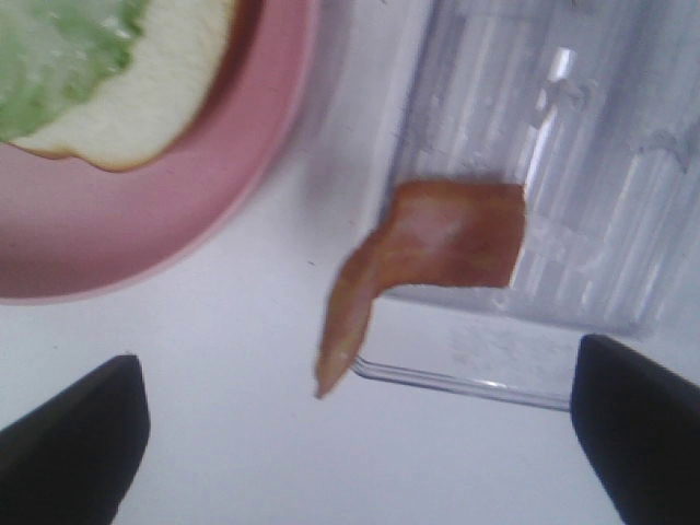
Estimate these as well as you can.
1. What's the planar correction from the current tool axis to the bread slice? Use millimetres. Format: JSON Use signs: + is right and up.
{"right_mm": -67, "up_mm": 49}
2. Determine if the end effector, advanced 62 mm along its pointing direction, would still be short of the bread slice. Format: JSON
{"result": true}
